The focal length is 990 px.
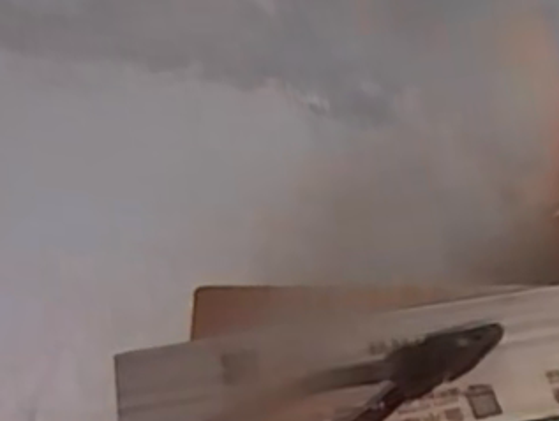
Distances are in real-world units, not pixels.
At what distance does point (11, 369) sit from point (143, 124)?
46.4 cm

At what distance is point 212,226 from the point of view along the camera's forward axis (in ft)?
5.47

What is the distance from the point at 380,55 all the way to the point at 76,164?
544mm

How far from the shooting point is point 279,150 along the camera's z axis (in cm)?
167.5

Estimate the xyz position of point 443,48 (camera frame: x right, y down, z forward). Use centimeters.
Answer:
(27.4, -27.1, 163.1)

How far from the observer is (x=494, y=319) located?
60.8cm

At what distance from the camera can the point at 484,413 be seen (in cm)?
57.3

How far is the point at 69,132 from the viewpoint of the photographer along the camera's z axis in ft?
5.64

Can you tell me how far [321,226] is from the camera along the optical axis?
1.64 m

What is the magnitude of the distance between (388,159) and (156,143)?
15.71 inches

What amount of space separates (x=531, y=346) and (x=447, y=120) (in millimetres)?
1075

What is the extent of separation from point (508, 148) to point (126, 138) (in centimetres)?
64.7

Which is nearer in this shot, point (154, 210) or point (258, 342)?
point (258, 342)

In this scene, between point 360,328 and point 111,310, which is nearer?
point 360,328

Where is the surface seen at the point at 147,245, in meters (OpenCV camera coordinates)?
(-0.217, 0.058, 1.656)

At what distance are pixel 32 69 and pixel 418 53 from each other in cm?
65.3

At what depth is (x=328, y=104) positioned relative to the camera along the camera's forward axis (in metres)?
1.68

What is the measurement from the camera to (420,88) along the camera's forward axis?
166.1 cm

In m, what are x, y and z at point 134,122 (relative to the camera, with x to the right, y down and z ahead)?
(-0.245, -0.151, 1.715)

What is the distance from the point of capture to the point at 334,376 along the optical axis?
1.921 feet
